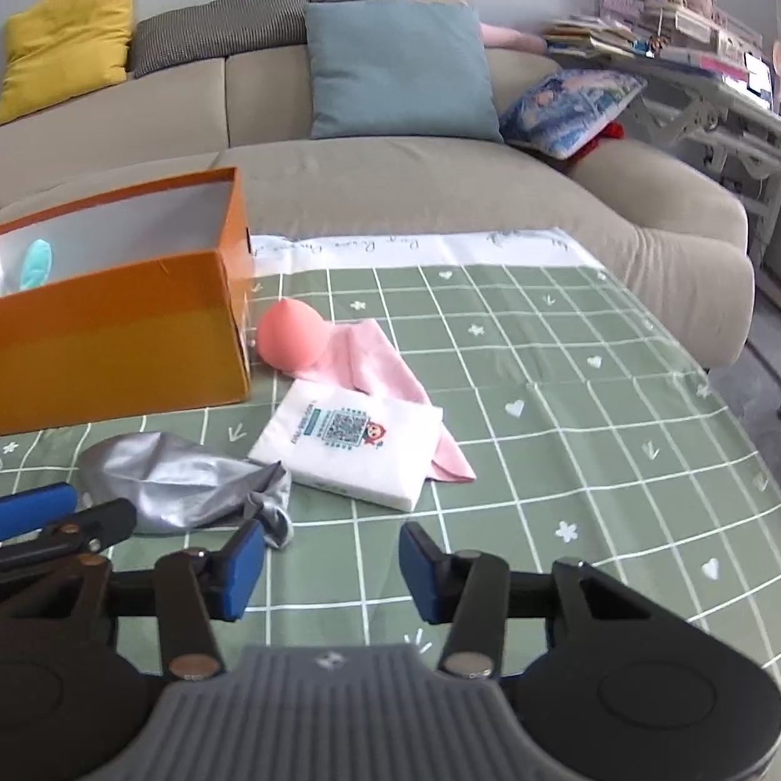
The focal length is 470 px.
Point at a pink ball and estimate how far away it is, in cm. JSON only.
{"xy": [289, 341], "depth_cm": 31.3}
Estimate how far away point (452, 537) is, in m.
0.23
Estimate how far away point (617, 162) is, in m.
0.69
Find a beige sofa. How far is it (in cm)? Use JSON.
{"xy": [402, 187], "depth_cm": 62.2}
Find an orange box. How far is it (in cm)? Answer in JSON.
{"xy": [89, 349], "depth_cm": 26.5}
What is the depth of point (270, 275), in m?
0.45
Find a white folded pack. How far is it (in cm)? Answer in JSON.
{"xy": [353, 444], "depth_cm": 25.9}
